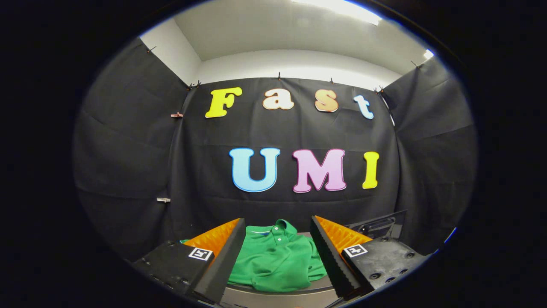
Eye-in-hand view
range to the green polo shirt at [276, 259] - 189 mm
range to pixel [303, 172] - 857 mm
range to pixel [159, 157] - 701 mm
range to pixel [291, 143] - 896 mm
